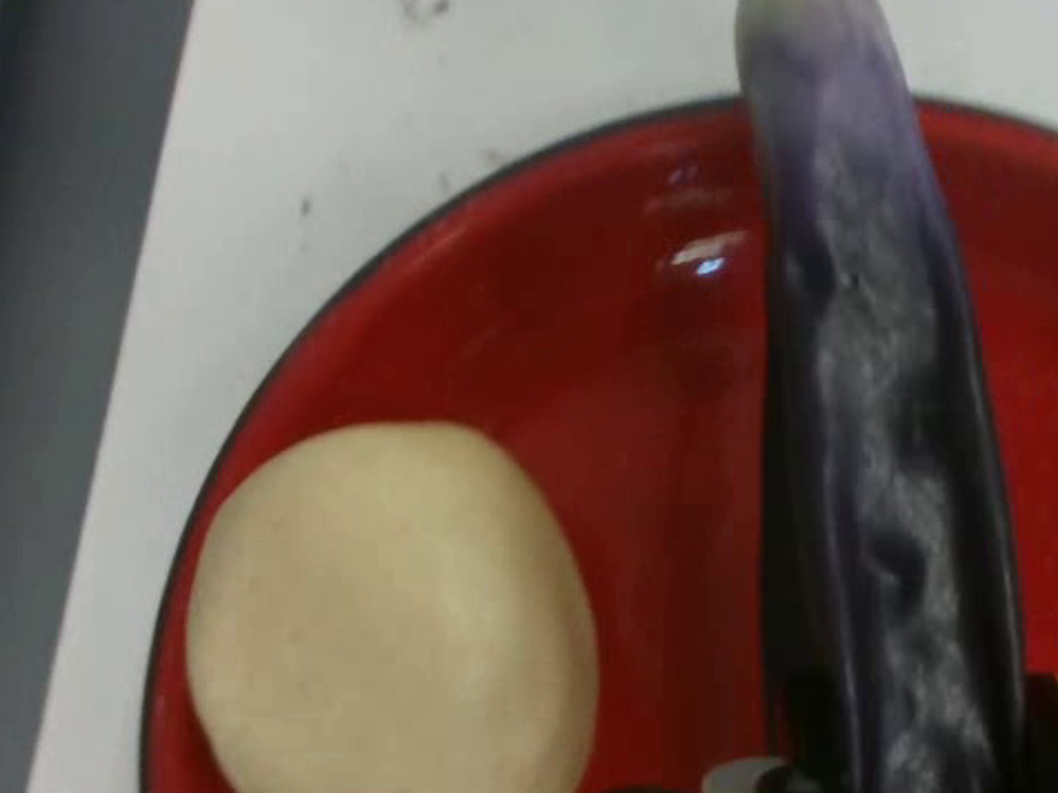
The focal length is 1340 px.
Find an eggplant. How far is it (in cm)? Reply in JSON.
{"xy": [892, 631], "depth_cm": 16.3}
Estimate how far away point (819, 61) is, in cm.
18.1
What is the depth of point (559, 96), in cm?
30.6
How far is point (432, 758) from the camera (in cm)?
22.2
